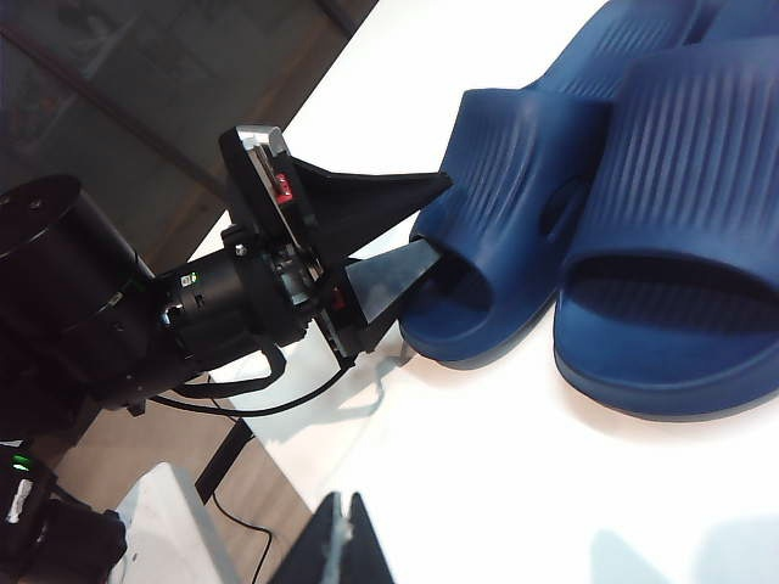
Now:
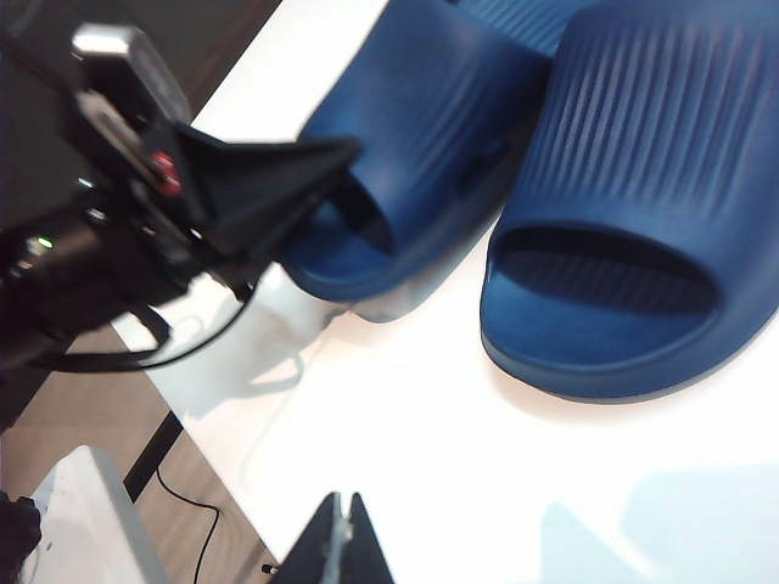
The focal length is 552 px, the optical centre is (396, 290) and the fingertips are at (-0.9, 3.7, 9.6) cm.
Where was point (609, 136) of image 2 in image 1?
[675, 171]
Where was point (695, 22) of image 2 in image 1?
[752, 66]
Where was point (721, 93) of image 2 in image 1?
out of view
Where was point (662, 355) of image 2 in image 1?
[741, 372]
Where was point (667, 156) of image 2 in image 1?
[733, 186]
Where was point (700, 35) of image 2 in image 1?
[756, 77]
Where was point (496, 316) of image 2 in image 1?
[569, 341]
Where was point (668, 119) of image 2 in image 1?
[731, 153]
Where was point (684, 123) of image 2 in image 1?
[746, 156]
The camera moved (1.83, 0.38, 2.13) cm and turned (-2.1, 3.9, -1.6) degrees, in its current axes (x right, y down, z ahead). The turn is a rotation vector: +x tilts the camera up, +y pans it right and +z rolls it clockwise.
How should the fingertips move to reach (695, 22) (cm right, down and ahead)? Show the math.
In image 1: (752, 66)
Lens distortion: small
With the camera's turn undone = (752, 66) rotated by (2.1, -3.9, 1.6) degrees = (712, 61)
Disparity in y = 61 - 22 = 39 px
Pixels from centre = 61 - 290 = -229 px
Depth = (focal length * move down - pixels from centre * move ahead) / disparity = (552 * 0.38 - (-229) * 2.13) / 39 = (209.76 - (-487.77)) / 39 = 697.53 / 39 = 17.9 cm
Right of the camera = (x - centre x) * depth / focal length = (695 - 396) * 17.9 / 552 = 9.7 cm
Down from the camera = (y - centre y) * depth / focal length = (22 - 290) * 17.9 / 552 = -8.7 cm
Offset = (right, down, depth) - fingertips = (9.7, -8.7, 17.9) - (-0.9, 3.7, 9.6) = (10.6, -12.4, 8.3) cm
Would the fingertips close on that exact spot? no
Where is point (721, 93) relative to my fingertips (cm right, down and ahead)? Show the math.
In image 1: out of view, so can't triangulate
Depth by eye: about 18.3 cm
Right of the camera = (x - centre x) * depth / focal length = (721 - 396) * 18.3 / 552 = 10.8 cm
Down from the camera = (y - centre y) * depth / focal length = (93 - 290) * 18.3 / 552 = -6.5 cm
Offset = (right, down, depth) - fingertips = (10.8, -6.5, 18.3) - (-0.9, 3.7, 9.6) = (11.7, -10.2, 8.7) cm
Would the fingertips close on that exact spot? no
